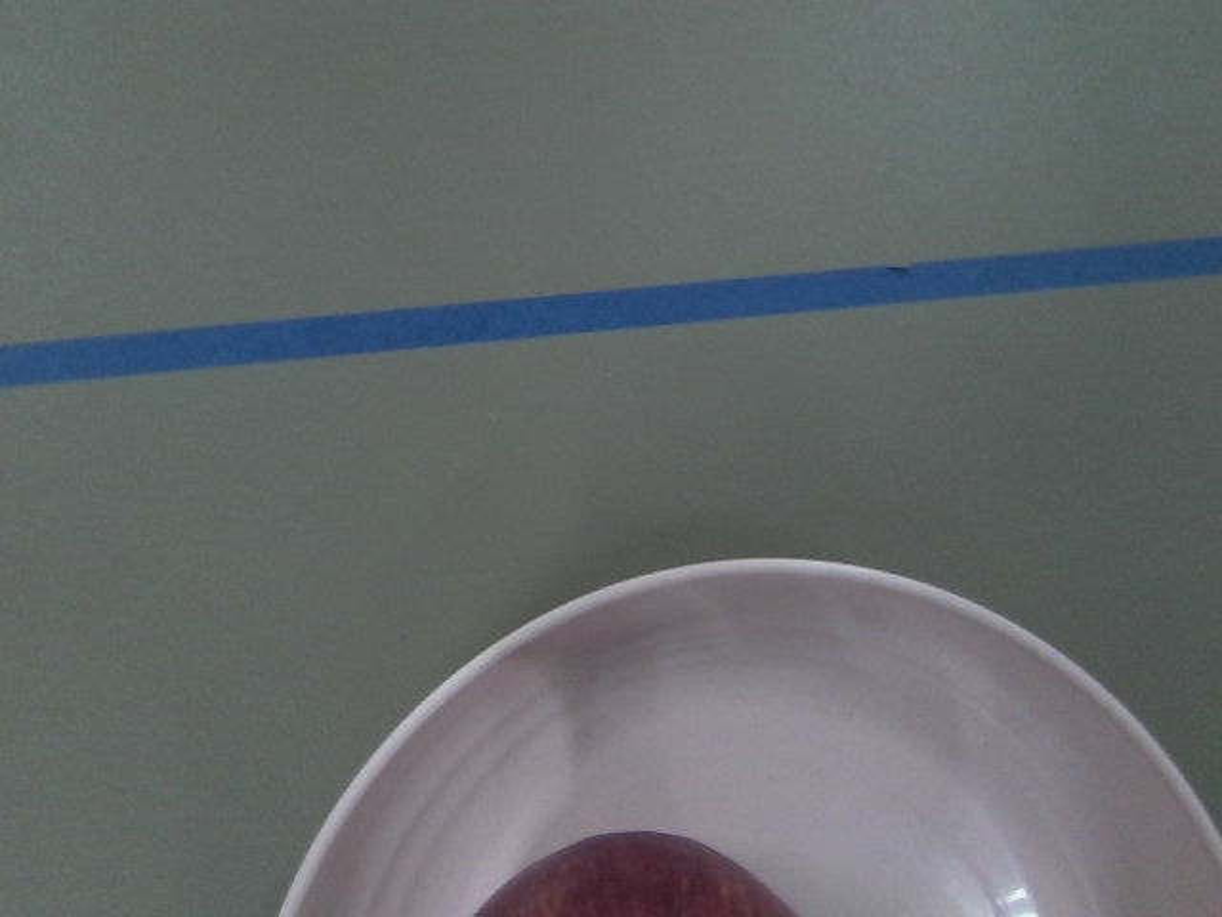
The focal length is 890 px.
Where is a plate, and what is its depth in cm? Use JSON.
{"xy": [846, 726], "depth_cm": 18.3}
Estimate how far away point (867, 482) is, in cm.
20.0
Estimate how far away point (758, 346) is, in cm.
20.3
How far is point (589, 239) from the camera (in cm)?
20.4
